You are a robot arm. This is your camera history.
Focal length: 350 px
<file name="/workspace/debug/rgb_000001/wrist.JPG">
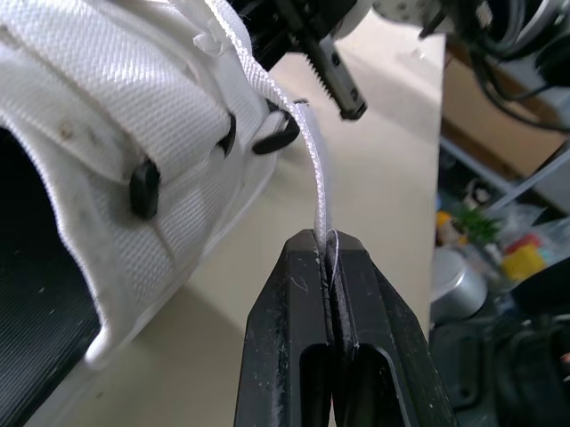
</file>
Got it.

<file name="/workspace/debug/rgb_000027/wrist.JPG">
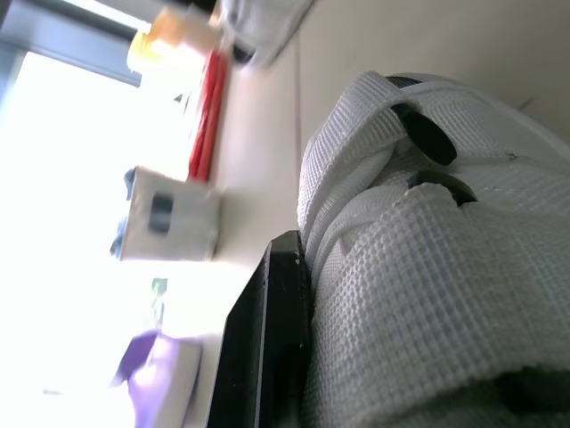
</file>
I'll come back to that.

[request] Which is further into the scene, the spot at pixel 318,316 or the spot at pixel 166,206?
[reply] the spot at pixel 166,206
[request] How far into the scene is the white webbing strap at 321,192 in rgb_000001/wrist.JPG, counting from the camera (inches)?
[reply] about 3.3 inches
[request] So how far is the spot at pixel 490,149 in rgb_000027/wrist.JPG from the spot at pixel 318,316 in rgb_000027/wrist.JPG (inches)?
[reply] about 1.9 inches
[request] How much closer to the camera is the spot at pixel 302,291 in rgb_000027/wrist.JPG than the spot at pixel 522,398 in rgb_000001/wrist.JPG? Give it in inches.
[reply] 6.5 inches
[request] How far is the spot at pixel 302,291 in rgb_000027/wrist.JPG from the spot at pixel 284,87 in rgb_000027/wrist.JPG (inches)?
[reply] about 9.6 inches
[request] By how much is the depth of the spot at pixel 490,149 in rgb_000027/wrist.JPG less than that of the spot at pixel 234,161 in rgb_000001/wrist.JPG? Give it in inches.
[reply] 0.9 inches
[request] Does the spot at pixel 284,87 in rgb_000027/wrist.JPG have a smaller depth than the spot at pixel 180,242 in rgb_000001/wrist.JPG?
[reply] no
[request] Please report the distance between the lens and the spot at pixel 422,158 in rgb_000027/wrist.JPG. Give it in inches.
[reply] about 2.8 inches
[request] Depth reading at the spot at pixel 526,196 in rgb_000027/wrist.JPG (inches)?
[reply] about 2.5 inches
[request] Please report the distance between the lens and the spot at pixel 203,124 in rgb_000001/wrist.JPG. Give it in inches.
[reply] about 2.9 inches
